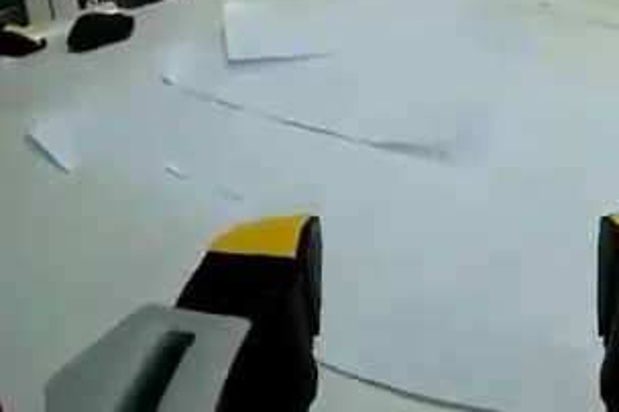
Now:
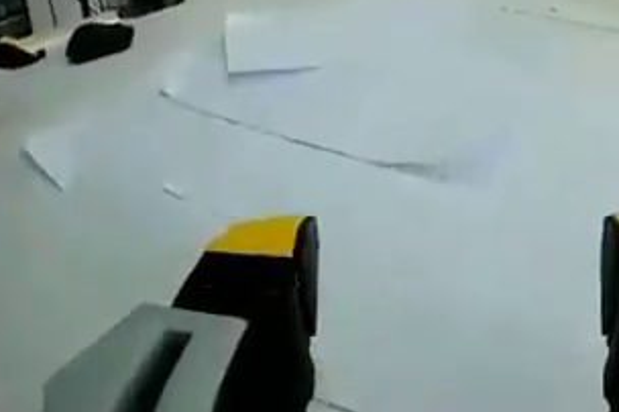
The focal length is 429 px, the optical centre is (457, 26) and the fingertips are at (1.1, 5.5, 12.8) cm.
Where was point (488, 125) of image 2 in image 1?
[481, 112]
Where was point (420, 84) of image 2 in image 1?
[415, 72]
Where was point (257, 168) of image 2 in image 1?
[257, 149]
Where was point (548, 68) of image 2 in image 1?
[540, 59]
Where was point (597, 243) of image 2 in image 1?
[593, 241]
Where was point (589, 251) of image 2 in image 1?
[585, 246]
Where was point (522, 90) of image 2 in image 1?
[514, 80]
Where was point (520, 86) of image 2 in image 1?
[512, 76]
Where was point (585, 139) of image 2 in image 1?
[575, 128]
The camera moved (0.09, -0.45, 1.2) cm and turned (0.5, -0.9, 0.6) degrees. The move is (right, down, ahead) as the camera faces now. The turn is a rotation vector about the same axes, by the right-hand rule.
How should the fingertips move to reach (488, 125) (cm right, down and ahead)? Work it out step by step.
Same point in image 1: (481, 112)
Lens distortion: too large to triangulate
Depth by eye: about 27.5 cm
Right of the camera: about 2.0 cm
Down from the camera: about 6.5 cm
Offset = (right, down, depth) - fingertips = (2.0, 6.5, 27.5) - (1.1, 5.5, 12.8) = (0.9, 1.0, 14.7) cm
Would the fingertips close on that exact spot? no
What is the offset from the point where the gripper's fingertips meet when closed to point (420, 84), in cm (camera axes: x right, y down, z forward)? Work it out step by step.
Same point in image 1: (415, 72)
Lens distortion: small
Without the rotation = (415, 72) rotated by (-0.5, 0.9, -0.6) degrees = (422, 76)
Disparity in y = 76 - 84 = -8 px, too small to triangulate
Depth by eye: about 33.4 cm
Right of the camera = (x - centre x) * depth / focal length = (420 - 457) * 33.4 / 429 = -2.9 cm
Down from the camera = (y - centre y) * depth / focal length = (84 - 26) * 33.4 / 429 = 4.5 cm
Offset = (right, down, depth) - fingertips = (-2.9, 4.5, 33.4) - (1.1, 5.5, 12.8) = (-4.0, -1.0, 20.6) cm
Would the fingertips close on that exact spot? no
